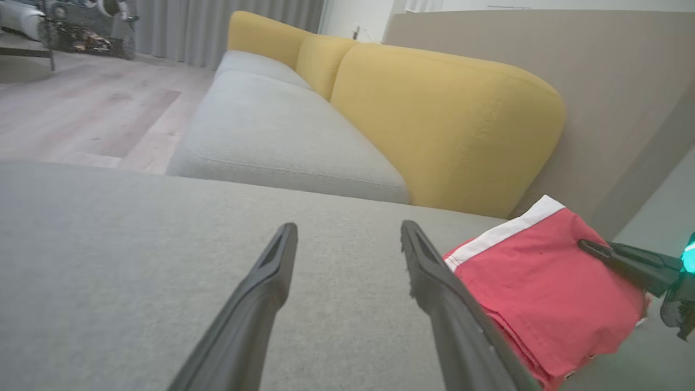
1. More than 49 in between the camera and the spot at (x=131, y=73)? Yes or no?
Yes
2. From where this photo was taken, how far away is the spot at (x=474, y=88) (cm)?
Its depth is about 62.2 cm.
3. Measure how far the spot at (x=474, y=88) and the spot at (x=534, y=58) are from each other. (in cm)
About 37.3 cm, straight-line.
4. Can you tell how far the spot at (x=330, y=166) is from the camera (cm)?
Roughly 61.1 cm from the viewpoint.
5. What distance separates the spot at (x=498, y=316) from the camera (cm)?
Close to 25.2 cm.
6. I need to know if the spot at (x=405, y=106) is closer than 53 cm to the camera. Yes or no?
No
